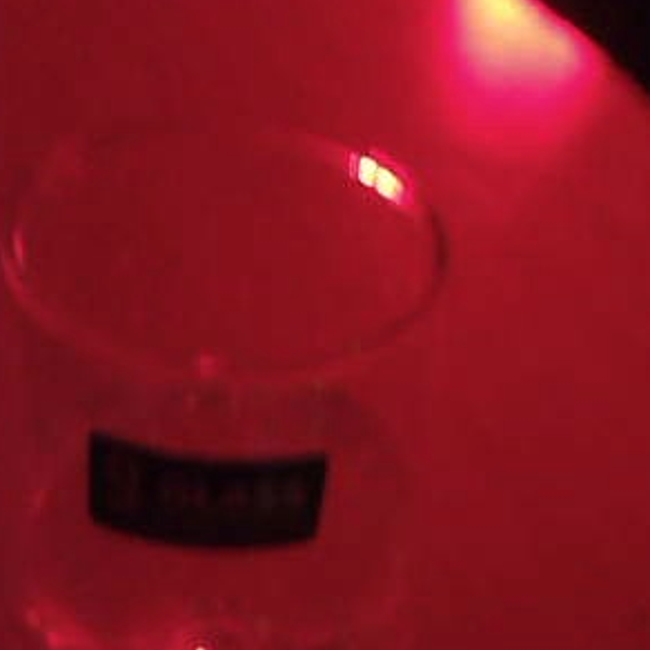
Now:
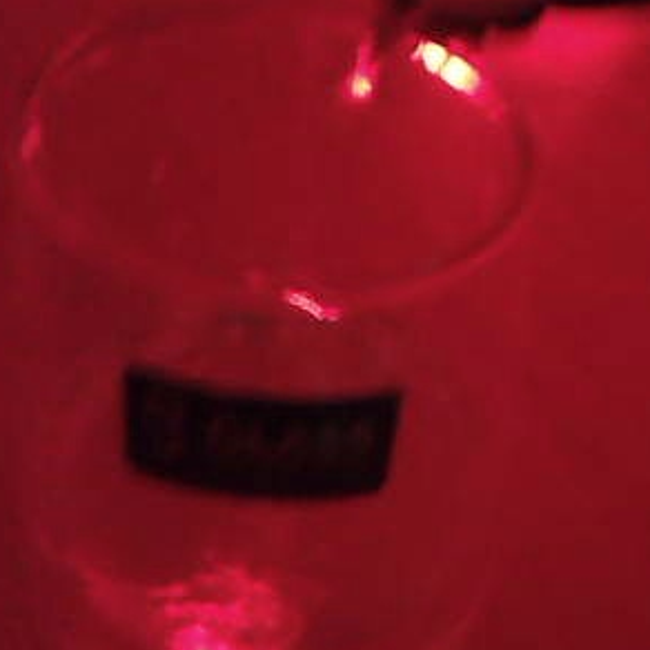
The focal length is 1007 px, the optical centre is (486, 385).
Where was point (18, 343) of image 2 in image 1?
out of view
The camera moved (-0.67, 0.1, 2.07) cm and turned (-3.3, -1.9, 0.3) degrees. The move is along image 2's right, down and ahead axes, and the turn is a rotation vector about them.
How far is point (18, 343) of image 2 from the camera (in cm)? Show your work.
In image 1: out of view, so can't triangulate
Depth ≈ 37.6 cm
